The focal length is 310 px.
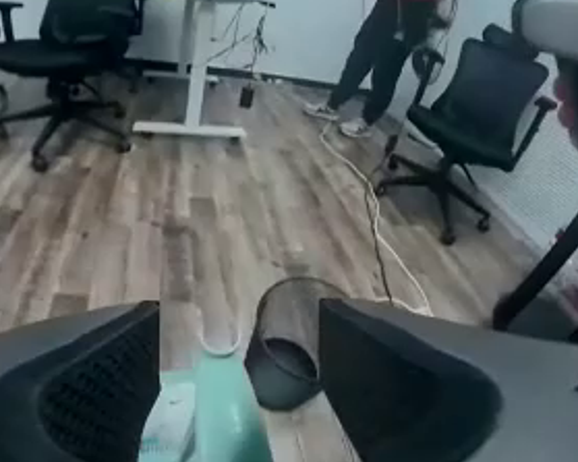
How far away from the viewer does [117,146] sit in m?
1.273

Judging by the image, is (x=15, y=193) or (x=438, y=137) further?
(x=438, y=137)

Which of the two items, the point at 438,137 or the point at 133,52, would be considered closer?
the point at 438,137

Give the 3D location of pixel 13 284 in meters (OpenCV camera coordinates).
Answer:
(-0.765, 0.199, 0.709)

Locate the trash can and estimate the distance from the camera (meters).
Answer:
(289, 344), 0.880 meters

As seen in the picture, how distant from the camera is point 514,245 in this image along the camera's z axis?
161.8cm

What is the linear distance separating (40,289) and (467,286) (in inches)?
59.70

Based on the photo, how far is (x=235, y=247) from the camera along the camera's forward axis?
3.567ft

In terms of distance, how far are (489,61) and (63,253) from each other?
2.267 m

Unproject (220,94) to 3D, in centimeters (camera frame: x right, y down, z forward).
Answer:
(-49.6, -99.9, 210.0)

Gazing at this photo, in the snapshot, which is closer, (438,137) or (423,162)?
(438,137)

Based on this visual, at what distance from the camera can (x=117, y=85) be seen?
1791 mm

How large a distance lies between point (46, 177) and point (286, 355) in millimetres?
1103

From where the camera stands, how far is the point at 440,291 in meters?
1.210

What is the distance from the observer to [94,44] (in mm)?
1035

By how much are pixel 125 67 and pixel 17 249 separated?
1966mm

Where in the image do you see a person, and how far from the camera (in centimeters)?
(409, 15), 156.4 centimeters

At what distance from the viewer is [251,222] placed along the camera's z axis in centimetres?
120.4

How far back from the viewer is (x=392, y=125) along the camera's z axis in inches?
101.17
